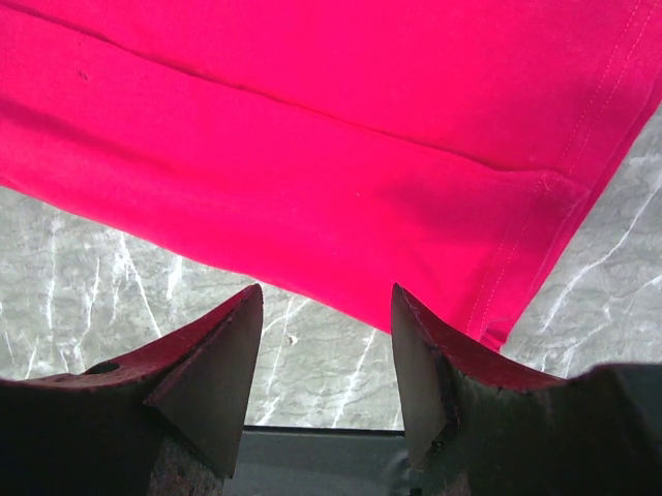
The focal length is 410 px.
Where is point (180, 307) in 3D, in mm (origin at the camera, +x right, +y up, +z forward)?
(-101, -39, 258)

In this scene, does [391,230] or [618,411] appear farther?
[391,230]

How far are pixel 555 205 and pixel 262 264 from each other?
0.155 metres

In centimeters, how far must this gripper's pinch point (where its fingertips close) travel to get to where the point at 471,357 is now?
7.4

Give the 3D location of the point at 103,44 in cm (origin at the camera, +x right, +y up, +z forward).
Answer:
(-11.4, 9.7, 19.4)

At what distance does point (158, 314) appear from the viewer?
26.2 centimetres

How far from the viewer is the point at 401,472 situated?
0.285m

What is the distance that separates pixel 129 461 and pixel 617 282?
0.782ft

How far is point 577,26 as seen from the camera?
0.174 meters

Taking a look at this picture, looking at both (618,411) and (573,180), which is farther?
(573,180)

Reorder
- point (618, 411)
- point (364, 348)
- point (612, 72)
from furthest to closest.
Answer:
point (364, 348)
point (612, 72)
point (618, 411)

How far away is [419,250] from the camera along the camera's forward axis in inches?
8.64

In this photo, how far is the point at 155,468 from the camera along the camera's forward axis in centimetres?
6.9

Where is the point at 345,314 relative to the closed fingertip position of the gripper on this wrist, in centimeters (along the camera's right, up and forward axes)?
(0.9, -2.3, 9.6)

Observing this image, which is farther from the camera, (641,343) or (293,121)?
(641,343)

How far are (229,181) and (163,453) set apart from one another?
16.4 cm

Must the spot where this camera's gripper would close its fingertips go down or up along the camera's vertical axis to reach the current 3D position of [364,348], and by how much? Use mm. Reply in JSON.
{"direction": "down", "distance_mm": 45}

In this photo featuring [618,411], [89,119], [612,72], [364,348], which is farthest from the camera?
[364,348]

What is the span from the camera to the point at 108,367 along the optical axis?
0.076m

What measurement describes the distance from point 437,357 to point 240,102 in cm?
16.2

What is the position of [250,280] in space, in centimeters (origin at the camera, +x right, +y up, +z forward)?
(-5.3, -2.1, 24.4)

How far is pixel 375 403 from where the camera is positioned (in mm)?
267

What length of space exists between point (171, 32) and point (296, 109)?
0.222ft

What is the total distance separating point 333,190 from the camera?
211 millimetres

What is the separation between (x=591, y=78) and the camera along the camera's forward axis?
0.180 m

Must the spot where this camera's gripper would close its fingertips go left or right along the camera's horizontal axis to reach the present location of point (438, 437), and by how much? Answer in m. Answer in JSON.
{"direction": "right", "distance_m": 0.024}

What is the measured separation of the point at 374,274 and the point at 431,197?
0.174ft
